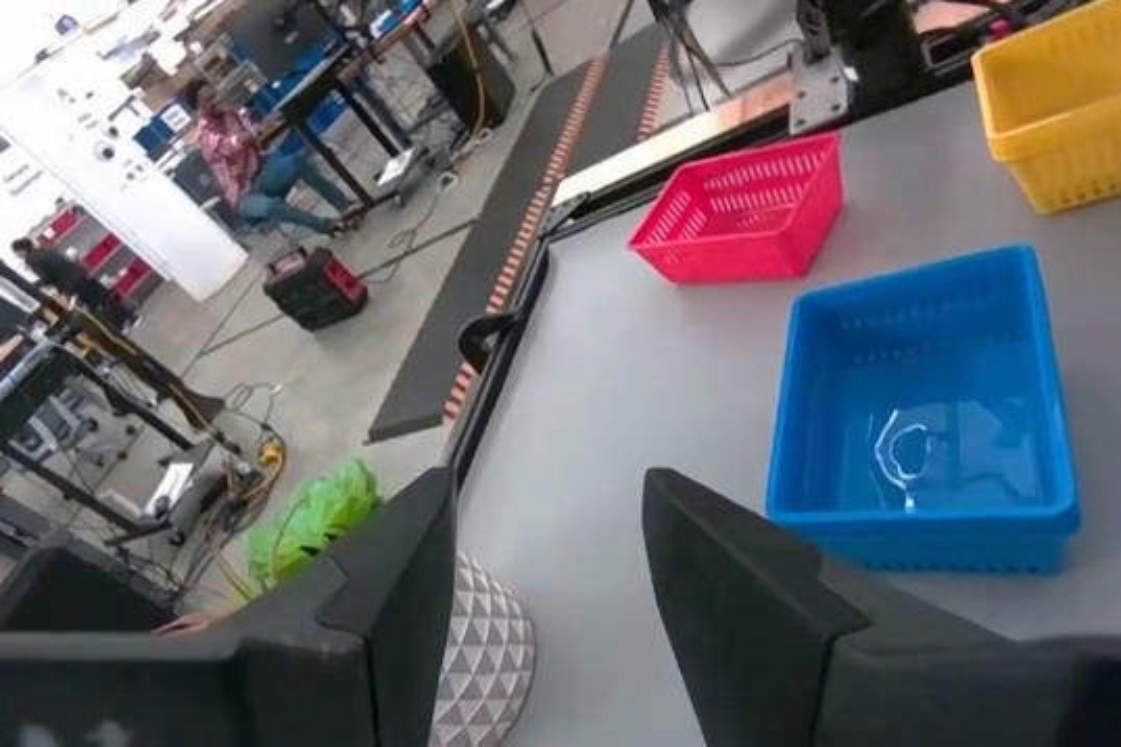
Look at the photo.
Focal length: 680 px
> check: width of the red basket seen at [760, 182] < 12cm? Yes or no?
No.
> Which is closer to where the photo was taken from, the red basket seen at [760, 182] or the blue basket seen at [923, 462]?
The blue basket.
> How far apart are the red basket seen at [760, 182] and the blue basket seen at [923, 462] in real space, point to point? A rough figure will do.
31cm.
